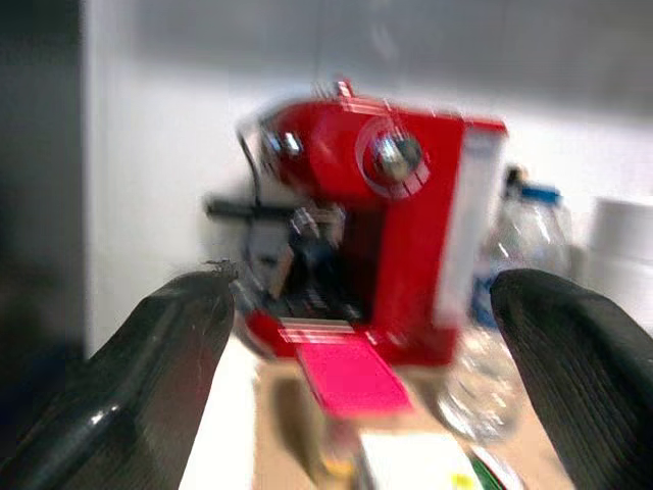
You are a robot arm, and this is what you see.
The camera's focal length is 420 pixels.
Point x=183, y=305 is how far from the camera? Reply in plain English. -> The distance between the lens and point x=183, y=305 is 7.3 cm.
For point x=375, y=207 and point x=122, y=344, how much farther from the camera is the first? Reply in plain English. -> The difference in camera distance, point x=375, y=207 minus point x=122, y=344, is 36.9 cm.
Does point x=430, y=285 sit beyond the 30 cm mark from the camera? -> Yes
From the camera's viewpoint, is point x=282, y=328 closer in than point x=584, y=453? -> No
